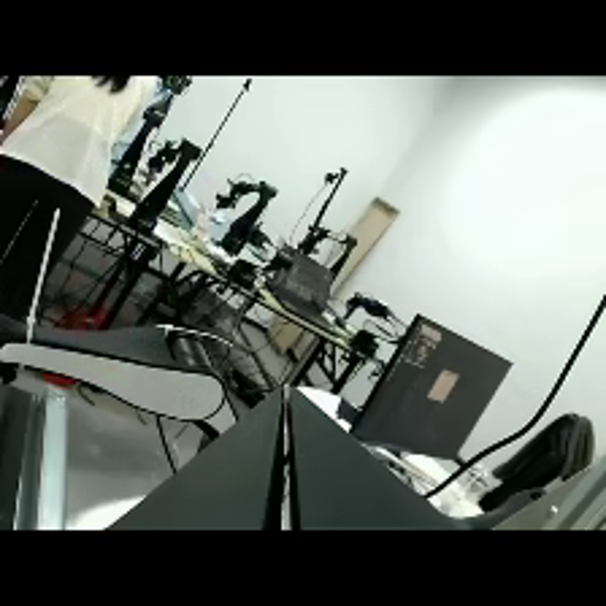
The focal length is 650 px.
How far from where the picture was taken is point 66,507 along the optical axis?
945 mm

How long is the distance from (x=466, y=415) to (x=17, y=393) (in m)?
1.32

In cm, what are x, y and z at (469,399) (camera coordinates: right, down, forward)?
(54.8, 25.2, 190.8)

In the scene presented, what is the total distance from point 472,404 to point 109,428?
115.0 centimetres

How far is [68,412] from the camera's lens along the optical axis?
115.9cm

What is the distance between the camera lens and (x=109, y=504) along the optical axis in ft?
3.32

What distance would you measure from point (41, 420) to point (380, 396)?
832 millimetres

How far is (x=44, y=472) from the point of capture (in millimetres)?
972

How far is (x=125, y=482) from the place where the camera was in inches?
42.80

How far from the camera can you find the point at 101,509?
3.238 feet

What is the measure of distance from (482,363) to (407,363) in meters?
0.37

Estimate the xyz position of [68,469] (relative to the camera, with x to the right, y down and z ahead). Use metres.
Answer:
(-0.337, 0.247, 1.025)

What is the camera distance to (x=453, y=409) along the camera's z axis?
1879 mm

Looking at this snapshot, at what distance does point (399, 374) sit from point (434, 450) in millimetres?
432

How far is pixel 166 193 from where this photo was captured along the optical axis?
249.3 cm

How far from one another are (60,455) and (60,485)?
62 millimetres

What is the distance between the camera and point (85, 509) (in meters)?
0.97

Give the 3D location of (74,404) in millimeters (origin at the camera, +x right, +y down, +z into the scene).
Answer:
(-384, 169, 1200)
